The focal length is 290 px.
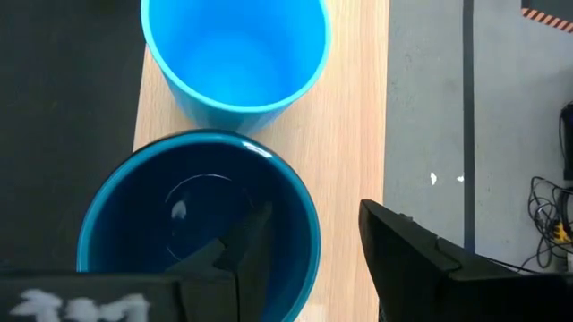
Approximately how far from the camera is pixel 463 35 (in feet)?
5.11

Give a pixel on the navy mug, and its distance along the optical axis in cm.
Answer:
[192,224], 15.3 cm

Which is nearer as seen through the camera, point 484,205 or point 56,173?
point 56,173

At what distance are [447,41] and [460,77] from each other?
0.665 feet

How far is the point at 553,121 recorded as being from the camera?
5.522 ft

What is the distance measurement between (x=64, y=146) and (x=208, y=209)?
0.855 ft

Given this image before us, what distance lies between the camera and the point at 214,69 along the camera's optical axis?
210 mm

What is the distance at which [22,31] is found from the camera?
1.025ft

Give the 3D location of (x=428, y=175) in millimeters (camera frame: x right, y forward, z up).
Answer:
(695, 1423, -63)

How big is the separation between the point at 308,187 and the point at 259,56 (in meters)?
0.10

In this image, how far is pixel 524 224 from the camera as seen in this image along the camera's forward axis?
156.3cm

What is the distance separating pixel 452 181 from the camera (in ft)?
4.79

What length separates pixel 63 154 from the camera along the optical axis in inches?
12.30

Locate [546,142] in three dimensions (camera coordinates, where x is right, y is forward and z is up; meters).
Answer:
(1.497, 1.656, 0.117)

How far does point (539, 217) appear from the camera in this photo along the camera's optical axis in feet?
5.23

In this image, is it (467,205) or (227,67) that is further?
(467,205)

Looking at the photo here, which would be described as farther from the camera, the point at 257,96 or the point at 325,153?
the point at 325,153

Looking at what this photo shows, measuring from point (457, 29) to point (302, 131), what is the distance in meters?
1.75
